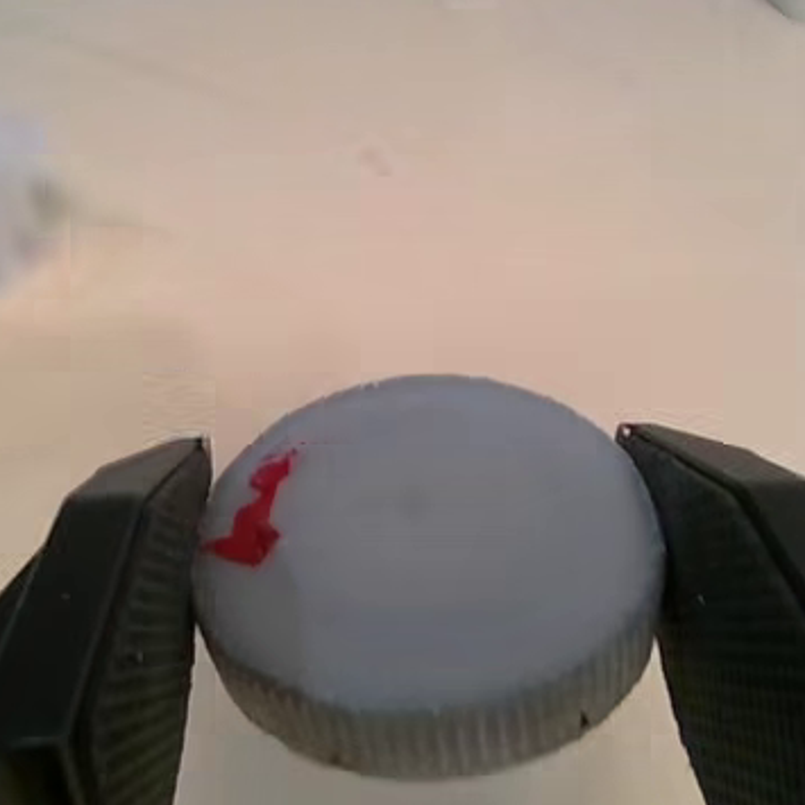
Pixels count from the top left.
required jaw opening for the grey lid: 44 mm.
distance camera to the grey lid: 83 mm.
